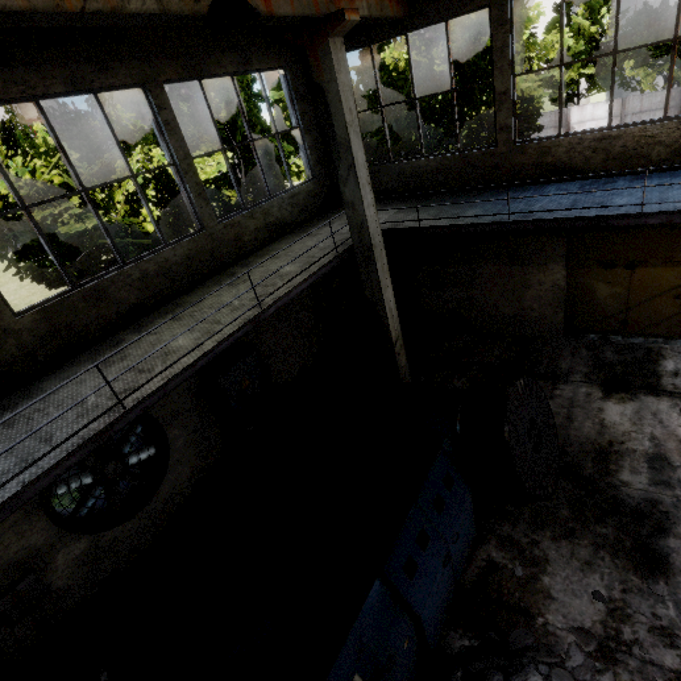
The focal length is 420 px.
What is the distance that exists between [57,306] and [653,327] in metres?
12.6

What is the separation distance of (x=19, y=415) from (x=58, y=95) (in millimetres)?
4773

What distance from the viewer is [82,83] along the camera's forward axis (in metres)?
6.95

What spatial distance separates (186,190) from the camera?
862 centimetres

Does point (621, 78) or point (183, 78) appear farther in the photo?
point (621, 78)

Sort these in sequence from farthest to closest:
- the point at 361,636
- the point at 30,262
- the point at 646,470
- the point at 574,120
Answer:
the point at 574,120 → the point at 30,262 → the point at 646,470 → the point at 361,636

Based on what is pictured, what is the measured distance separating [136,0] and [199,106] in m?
14.6

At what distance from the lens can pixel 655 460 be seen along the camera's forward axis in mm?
7196

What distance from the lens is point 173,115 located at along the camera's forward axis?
822 centimetres

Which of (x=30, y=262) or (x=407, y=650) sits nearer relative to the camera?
(x=407, y=650)

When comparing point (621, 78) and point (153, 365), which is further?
point (621, 78)

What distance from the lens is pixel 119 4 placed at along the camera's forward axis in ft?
14.4

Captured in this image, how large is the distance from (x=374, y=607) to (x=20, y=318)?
6329mm

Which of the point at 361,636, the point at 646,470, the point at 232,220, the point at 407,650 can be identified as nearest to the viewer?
the point at 361,636

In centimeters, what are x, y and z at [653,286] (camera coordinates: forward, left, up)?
(954, -745, 127)

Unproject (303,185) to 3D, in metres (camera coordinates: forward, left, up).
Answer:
(11.37, 0.93, 4.09)

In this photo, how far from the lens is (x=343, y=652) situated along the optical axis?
4.39 m

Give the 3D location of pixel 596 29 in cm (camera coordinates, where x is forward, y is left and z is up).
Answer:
(2477, -1537, 1856)

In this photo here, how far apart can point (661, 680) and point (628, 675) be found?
347mm

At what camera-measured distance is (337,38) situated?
23.8 ft

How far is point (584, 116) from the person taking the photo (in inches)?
997

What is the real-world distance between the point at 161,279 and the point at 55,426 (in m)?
3.64

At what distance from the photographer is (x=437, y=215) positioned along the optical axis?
365 inches
